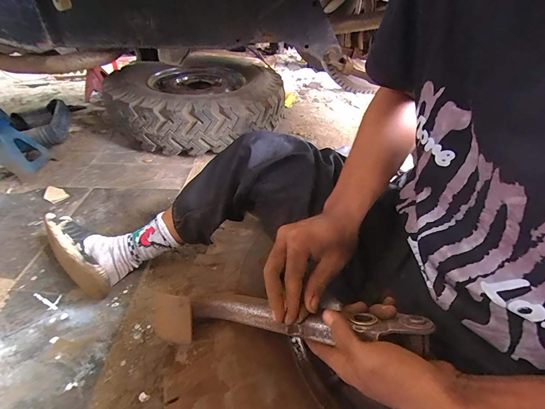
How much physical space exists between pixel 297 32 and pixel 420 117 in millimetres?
553

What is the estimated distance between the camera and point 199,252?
74.3 cm

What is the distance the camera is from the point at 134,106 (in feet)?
3.004

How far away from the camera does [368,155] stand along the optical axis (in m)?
0.382

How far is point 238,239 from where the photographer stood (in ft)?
1.687

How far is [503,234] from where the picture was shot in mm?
231

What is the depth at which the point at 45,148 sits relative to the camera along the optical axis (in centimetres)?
98.8

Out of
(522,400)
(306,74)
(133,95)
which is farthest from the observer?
(306,74)

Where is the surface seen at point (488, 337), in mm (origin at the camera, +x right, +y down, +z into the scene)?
(202, 124, 259)

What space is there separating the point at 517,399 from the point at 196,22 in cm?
83.8

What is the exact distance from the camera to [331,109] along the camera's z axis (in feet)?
4.694

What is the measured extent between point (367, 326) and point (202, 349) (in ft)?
0.732

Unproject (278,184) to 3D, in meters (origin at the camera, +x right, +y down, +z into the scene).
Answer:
(0.011, -0.035, 0.491)

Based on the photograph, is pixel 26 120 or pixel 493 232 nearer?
pixel 493 232

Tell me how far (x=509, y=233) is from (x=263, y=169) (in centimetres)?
35.5

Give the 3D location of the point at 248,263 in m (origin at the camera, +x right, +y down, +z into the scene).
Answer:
(-0.040, 0.098, 0.463)

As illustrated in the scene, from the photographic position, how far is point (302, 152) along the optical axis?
1.665ft

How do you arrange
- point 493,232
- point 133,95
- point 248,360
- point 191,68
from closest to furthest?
point 493,232 < point 248,360 < point 133,95 < point 191,68

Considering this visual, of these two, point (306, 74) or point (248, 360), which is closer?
point (248, 360)

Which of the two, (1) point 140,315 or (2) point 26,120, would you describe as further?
(2) point 26,120

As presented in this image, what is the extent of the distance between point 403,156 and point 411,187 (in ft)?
0.197

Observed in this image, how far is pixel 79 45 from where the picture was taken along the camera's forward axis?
0.684 meters

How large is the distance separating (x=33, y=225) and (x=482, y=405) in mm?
983
